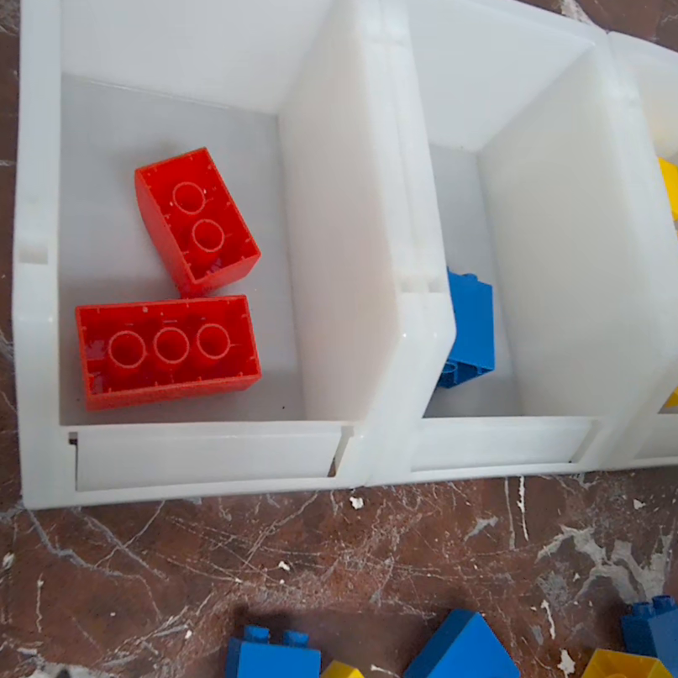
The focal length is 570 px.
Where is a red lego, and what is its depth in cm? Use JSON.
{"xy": [205, 244], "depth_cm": 23.0}
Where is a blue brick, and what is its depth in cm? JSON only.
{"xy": [659, 627], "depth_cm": 27.1}
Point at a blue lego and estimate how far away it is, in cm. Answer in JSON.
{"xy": [272, 672], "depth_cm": 20.0}
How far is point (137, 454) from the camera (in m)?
0.176
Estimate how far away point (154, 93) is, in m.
0.251
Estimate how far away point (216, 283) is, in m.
0.228
